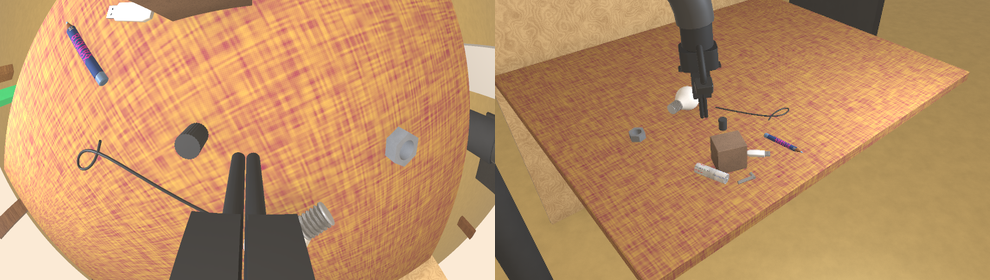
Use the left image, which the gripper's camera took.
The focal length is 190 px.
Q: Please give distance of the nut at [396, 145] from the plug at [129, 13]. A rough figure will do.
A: 252mm
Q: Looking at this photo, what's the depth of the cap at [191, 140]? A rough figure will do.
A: It's roughly 123mm from the lens.
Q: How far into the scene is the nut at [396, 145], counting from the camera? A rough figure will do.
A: Depth: 130mm.
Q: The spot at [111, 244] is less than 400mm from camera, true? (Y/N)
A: Y.
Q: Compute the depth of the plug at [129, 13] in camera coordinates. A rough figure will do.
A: About 104mm from the camera.
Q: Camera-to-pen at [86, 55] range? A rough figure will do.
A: Looks like 113mm.
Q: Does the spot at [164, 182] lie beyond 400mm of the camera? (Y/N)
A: N.
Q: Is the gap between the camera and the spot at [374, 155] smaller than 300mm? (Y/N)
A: Y.
